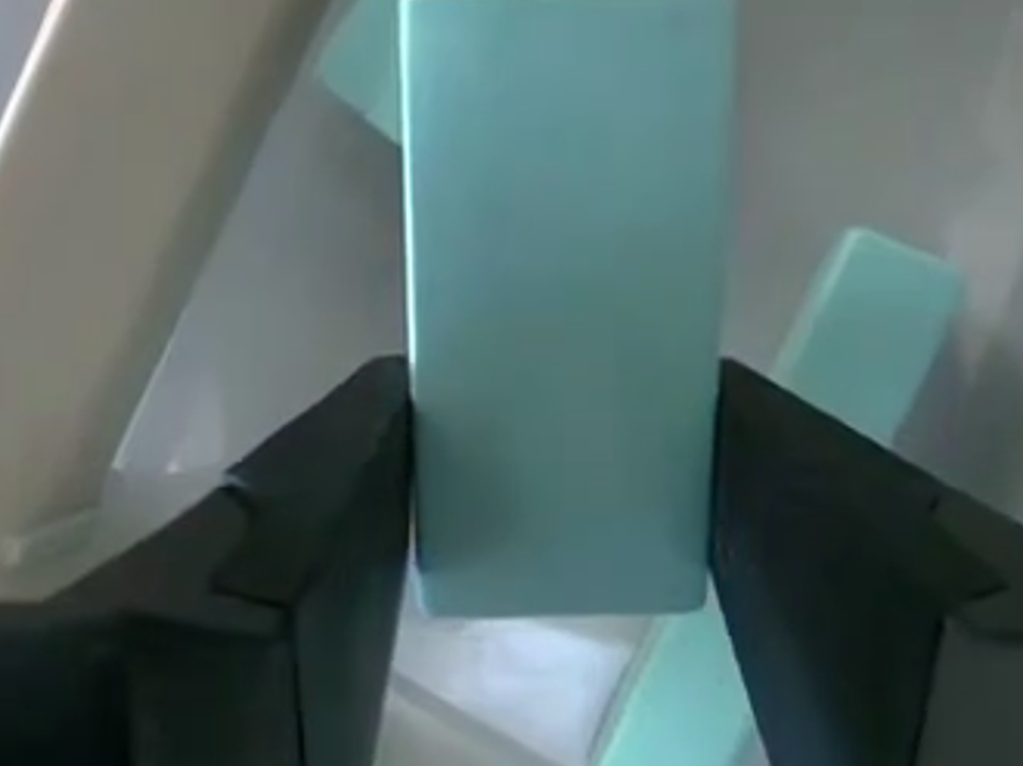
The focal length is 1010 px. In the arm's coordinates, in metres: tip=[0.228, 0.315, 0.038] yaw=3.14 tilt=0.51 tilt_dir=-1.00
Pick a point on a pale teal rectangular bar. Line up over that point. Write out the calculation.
Pale teal rectangular bar: pixel (565, 293)
Spot straight below the gripper: (566, 411)
Gap right in the image ≈ 0.004 m
Gap up in the image ≈ 0.013 m
Image right, in the arm's axes = (cos(yaw), sin(yaw)) = (cos(3.14), sin(3.14)) = (-1.000, 0.002)
Image up, in the arm's axes = (-sin(yaw), cos(yaw)) = (-0.002, -1.000)
Move = gap right × image right + gap up × image up = 0.004 × (-1.000, 0.002) + 0.013 × (-0.002, -1.000) = (-0.004, -0.013) m
New position = tip + move = (0.228, 0.315) + (-0.004, -0.013) = (0.224, 0.302) m
Distance to move = √((-0.004)² + (-0.013)²) = 0.014 m
Already lined up (within 0.02 m)? 0.014 < 0.02, so yes
